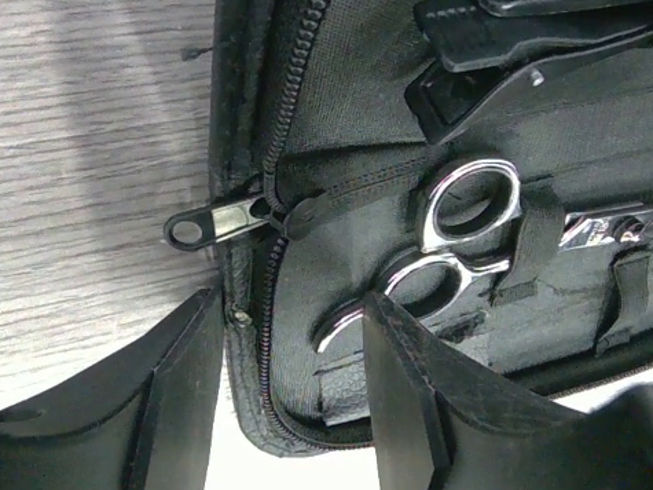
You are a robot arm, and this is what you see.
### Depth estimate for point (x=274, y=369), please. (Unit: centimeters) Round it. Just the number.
17

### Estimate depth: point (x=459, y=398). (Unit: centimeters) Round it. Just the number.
8

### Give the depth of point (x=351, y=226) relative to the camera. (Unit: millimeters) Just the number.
144

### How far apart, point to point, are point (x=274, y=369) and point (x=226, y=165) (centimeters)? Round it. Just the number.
7

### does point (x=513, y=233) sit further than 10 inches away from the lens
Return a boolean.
False

